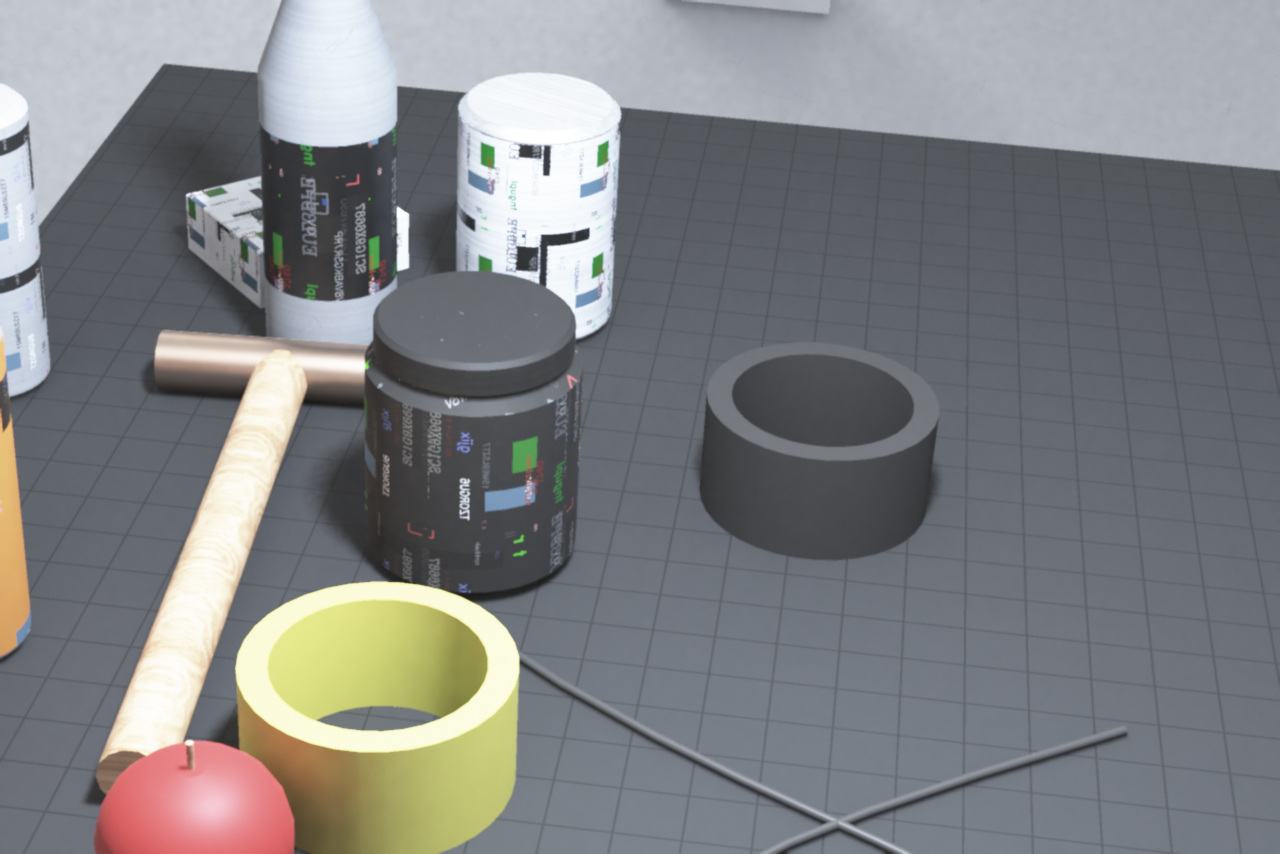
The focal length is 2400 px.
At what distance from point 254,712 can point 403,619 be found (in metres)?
0.080

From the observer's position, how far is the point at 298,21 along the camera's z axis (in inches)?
39.78

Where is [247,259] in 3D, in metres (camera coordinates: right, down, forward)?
(-0.186, -0.079, 1.135)

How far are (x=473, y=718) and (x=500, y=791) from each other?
0.131 ft

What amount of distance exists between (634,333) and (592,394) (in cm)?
6.2

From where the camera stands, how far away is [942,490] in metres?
1.031

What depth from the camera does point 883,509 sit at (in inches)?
38.41

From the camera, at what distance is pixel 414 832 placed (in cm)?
80.7

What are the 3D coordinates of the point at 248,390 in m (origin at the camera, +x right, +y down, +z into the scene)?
(-0.168, -0.016, 1.031)

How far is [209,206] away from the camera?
1161 millimetres

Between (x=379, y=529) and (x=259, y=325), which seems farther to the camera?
(x=259, y=325)

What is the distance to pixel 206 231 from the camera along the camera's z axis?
1164 mm

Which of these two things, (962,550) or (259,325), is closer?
(962,550)

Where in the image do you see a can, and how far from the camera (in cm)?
(541,187), 107.3 cm

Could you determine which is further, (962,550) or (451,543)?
(962,550)

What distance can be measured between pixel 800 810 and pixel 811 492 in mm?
164

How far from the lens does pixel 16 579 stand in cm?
88.5

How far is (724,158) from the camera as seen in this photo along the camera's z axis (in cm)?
131.2
